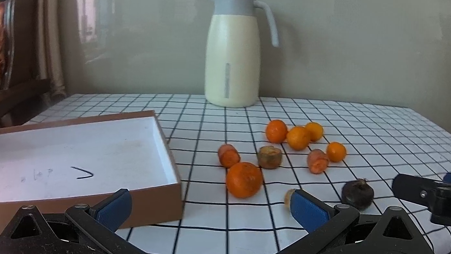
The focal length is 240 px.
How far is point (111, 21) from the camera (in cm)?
62.4
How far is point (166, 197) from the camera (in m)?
0.22
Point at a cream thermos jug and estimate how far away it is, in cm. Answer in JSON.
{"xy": [232, 59], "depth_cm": 52.0}
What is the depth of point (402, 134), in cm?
44.0
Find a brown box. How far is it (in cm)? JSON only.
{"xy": [56, 165], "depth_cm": 30.5}
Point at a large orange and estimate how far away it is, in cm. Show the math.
Location: (243, 177)
Edge pixels: (230, 193), (256, 166)
Size in pixels = sqrt((256 - 230)**2 + (193 - 166)**2) = 37 px
Actual size ~ 4.2 cm
Distance = focal length * actual size / size in pixels = 240 * 4.2 / 37 = 27.2 cm
